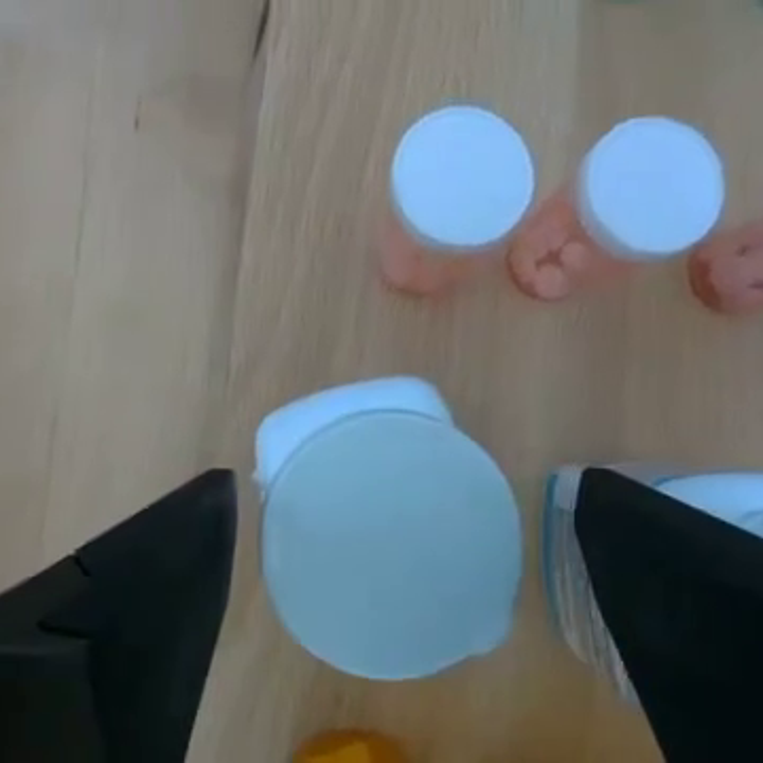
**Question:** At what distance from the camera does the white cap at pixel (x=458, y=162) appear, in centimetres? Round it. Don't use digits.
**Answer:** thirteen centimetres

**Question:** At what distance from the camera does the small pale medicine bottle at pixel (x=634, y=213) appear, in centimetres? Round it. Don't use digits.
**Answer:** thirteen centimetres

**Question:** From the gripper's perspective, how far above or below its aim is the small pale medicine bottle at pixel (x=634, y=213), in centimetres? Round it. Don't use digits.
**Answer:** up four centimetres

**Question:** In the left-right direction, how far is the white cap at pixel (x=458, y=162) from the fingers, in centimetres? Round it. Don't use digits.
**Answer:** right one centimetre

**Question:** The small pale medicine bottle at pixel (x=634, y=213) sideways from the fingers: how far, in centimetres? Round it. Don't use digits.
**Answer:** right four centimetres

